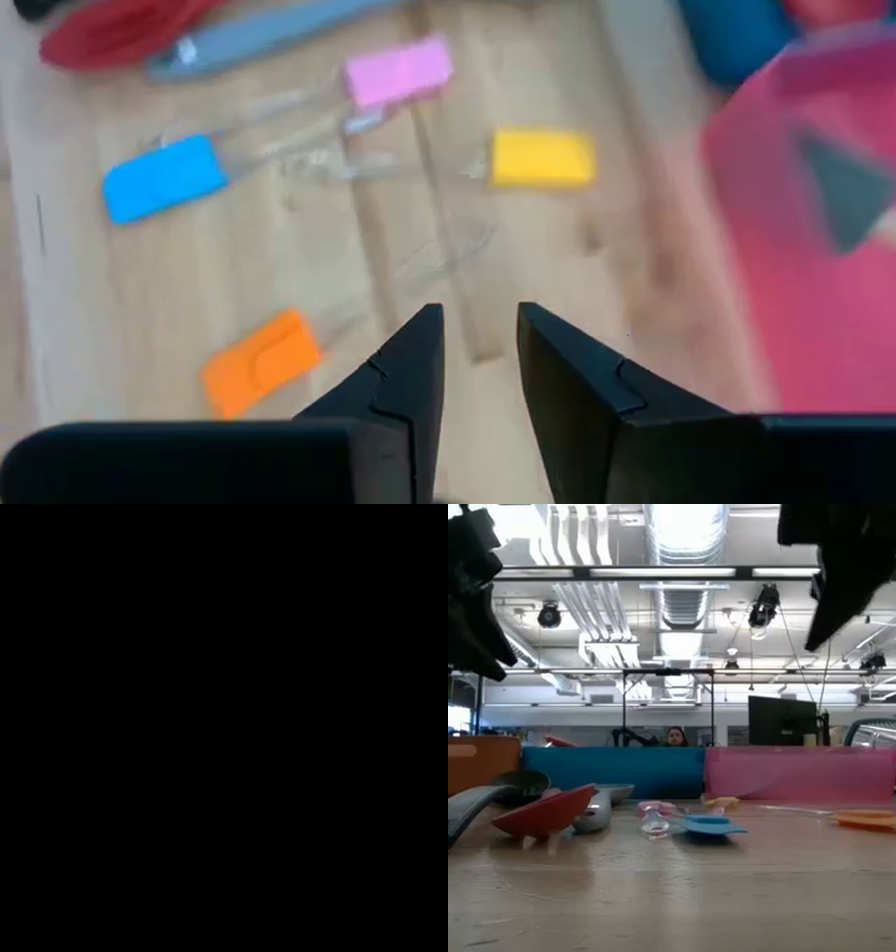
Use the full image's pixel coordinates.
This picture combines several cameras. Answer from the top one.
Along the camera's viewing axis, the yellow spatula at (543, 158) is 26cm out.
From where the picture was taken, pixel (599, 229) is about 26cm away.
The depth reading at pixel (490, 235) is 26cm.
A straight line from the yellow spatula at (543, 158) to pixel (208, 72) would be 20cm long.
